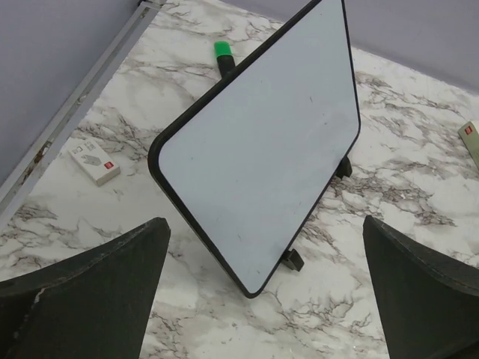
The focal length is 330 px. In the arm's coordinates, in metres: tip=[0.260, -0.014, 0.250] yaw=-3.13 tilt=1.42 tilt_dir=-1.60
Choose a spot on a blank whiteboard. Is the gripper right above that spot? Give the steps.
Blank whiteboard: pixel (245, 157)
Going straight down, the gripper lands at: (217, 311)
Offset right in the image ≈ 0.002 m
Offset up in the image ≈ 0.106 m
Image right, in the arm's axes = (cos(yaw), sin(yaw)) = (cos(-3.13), sin(-3.13)) = (-1.000, -0.012)
Image up, in the arm's axes = (-sin(yaw), cos(yaw)) = (0.012, -1.000)
Move = offset right × image right + offset up × image up = 0.002 × (-1.000, -0.012) + 0.106 × (0.012, -1.000) = (-0.001, -0.106) m
Target = tip + move = (0.260, -0.014) + (-0.001, -0.106) = (0.259, -0.120) m
Distance to move = √((-0.001)² + (-0.106)²) = 0.106 m
Lined up (within 0.02 m)? 0.106 ≥ 0.02, so no
